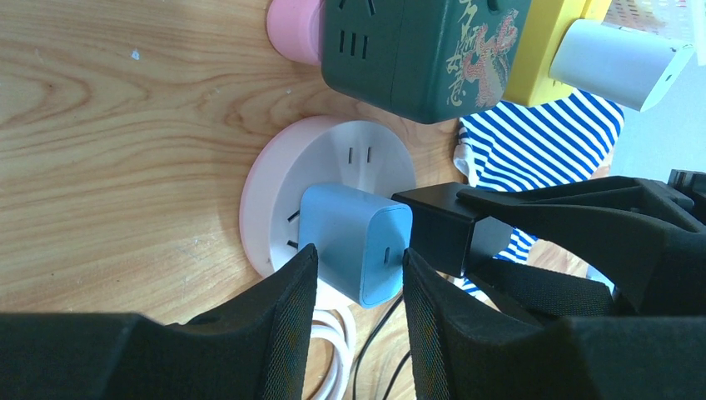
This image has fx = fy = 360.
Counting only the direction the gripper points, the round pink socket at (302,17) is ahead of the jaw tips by 6 centimeters.
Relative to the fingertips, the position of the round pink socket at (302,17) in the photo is higher.
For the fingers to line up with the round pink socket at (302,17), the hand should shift 2 centimeters to the left.
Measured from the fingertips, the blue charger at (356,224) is 2 centimeters away.
